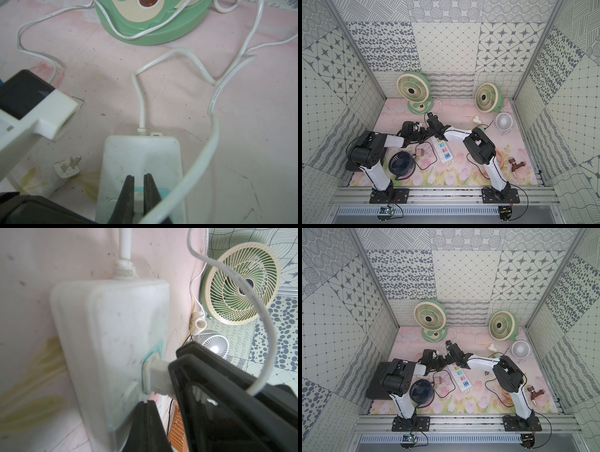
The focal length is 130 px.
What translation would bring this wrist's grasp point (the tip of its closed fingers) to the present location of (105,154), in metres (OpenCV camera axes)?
(-0.037, -0.008, 0.033)

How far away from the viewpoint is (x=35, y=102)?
9.1 centimetres

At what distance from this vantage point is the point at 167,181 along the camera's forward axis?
12.1 cm

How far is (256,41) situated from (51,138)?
0.30 meters

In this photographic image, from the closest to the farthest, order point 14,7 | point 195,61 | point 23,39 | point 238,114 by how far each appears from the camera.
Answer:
point 238,114
point 195,61
point 23,39
point 14,7

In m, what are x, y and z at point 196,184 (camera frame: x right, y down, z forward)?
(0.052, 0.075, 0.146)

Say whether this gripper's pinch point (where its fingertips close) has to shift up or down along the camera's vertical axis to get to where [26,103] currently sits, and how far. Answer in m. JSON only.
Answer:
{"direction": "up", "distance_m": 0.056}

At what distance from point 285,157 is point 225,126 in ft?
0.22

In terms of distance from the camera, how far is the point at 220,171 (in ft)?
0.49

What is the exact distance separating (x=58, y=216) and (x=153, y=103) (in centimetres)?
14.2

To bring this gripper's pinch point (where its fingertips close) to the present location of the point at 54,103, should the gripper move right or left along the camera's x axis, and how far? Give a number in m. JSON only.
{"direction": "left", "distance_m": 0.070}

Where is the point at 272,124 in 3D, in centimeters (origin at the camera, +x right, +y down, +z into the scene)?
(15.1, 1.5, 17.0)

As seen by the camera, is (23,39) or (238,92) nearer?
(238,92)

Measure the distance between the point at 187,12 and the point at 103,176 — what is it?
0.24 meters

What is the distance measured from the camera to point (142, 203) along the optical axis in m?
0.11

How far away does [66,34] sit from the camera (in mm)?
234

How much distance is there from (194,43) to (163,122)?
0.460 ft

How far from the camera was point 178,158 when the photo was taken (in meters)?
0.13

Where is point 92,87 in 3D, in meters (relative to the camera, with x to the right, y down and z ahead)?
(-0.089, -0.036, 0.189)

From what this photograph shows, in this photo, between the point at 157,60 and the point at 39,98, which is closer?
the point at 39,98

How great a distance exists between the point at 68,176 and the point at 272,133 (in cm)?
25.1

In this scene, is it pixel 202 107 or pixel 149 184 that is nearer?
pixel 149 184

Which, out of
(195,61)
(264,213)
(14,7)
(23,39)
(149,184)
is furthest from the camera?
(14,7)

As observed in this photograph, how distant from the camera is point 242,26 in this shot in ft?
0.75

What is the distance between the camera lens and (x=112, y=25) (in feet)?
0.65

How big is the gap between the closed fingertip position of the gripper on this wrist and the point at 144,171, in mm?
28

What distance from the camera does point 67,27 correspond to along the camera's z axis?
0.24 metres
